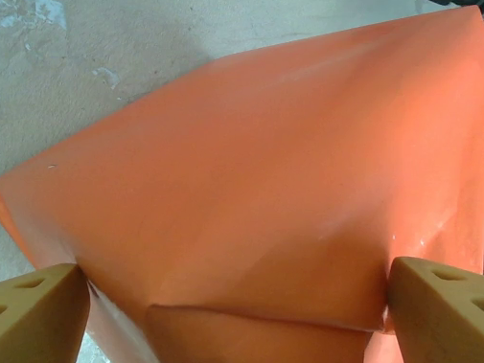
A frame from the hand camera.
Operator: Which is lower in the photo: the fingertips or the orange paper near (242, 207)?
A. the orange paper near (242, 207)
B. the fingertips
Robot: B. the fingertips
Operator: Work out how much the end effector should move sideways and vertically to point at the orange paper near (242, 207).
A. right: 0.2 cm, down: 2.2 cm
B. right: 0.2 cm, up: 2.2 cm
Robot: B. right: 0.2 cm, up: 2.2 cm
